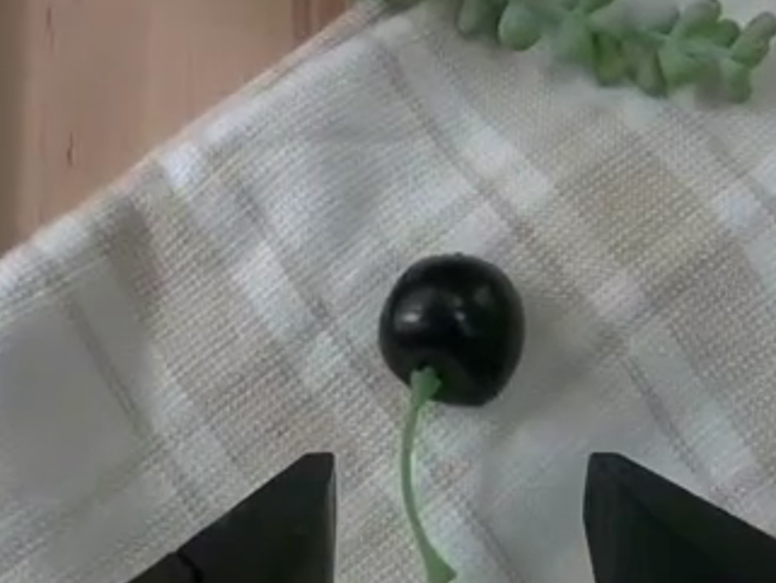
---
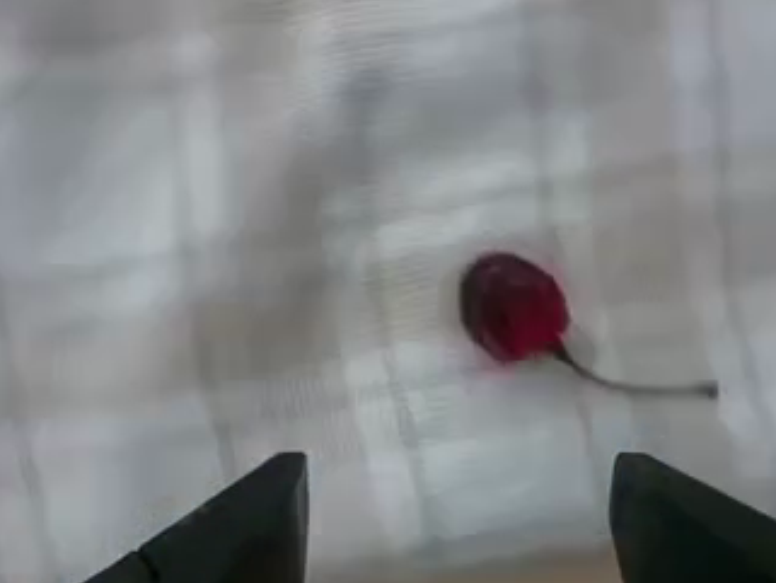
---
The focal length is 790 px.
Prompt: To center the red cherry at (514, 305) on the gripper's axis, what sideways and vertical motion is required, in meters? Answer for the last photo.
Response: 0.011 m to the right, 0.012 m up.

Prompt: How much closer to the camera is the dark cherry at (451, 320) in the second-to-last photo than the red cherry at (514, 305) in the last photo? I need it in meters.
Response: 0.030 m.

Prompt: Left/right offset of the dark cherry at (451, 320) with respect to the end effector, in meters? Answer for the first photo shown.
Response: 0.003 m to the left.

